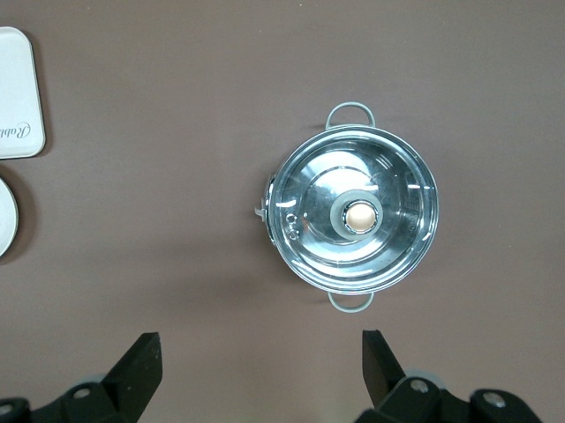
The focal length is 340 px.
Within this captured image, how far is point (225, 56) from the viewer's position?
0.597 meters

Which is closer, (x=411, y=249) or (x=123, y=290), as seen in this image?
(x=411, y=249)

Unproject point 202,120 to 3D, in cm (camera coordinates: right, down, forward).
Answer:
(-14.6, -16.6, 60.8)

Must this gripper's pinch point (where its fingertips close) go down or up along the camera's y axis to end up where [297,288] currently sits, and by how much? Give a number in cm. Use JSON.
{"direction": "down", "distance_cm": 8.2}

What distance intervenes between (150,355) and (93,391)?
0.034m

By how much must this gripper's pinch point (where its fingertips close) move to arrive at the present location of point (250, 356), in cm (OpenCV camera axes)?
(-5.5, 21.6, 48.8)

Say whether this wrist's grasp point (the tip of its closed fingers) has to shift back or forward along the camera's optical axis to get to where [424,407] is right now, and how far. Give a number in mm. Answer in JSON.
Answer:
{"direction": "back", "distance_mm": 70}

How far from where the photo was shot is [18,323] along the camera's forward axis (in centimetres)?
64.7

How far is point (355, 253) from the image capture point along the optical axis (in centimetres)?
56.4

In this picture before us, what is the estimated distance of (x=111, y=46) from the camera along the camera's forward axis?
0.596 m

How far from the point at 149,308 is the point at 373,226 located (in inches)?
17.84

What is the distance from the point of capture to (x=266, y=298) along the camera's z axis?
0.641 meters

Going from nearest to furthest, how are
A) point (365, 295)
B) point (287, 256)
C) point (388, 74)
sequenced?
1. point (287, 256)
2. point (388, 74)
3. point (365, 295)

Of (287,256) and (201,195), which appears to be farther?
(201,195)

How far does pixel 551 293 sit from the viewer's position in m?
0.633

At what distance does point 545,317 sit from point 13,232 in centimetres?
99.5

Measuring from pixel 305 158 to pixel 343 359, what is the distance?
397mm

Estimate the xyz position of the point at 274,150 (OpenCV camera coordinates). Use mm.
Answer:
(-19, -112, 613)

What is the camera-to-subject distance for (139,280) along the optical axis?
639 millimetres

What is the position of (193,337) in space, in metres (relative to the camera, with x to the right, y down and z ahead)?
(-0.173, 0.237, 0.649)

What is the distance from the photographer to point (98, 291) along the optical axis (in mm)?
642

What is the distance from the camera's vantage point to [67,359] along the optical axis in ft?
2.147

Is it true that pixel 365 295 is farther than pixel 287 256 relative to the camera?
Yes

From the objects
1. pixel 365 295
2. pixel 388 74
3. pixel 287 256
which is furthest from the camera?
pixel 365 295

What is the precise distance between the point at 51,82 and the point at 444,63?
696mm

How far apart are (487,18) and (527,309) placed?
0.533 meters

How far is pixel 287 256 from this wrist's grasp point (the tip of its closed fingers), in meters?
0.342
